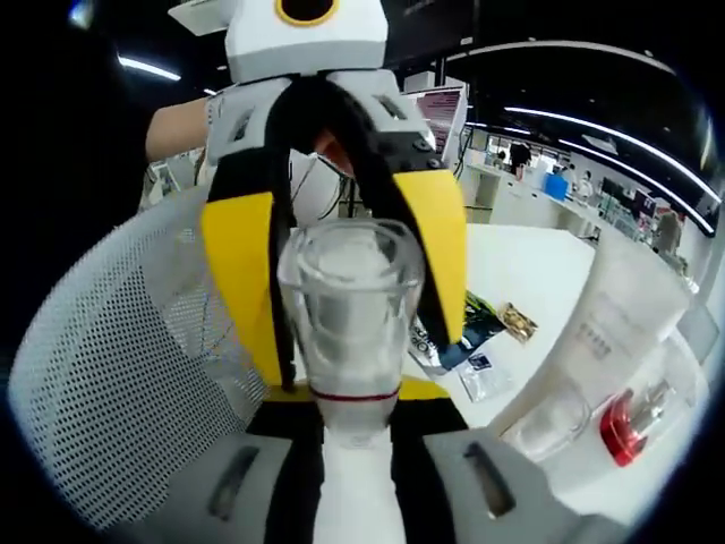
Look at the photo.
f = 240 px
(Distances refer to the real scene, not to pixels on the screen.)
Operator: Now find how far the spot at <399, 178> is from the spot at <511, 128>.
Robot: 604.8 cm
Operator: How far would I have to move to get from the spot at <462, 108> to the spot at <367, 469> in a straight line?
Robot: 66.1 cm
Operator: Which is farther from the spot the photo was taken from, the spot at <511, 128> or the spot at <434, 363>?
Robot: the spot at <511, 128>
Operator: When you look at this photo, can you tell me which of the two, the spot at <462, 108> or the spot at <367, 469>, is positioned farther away from the camera that took it?
Robot: the spot at <462, 108>
Operator: What's the range from the camera to the spot at <399, 178>?
Robot: 6.0 cm
Operator: Give me the range from the camera to the spot at <264, 110>.
Robot: 7.3 cm
Operator: How far does the spot at <508, 291> lie from the point of view of this shot?
Robot: 34.4 cm
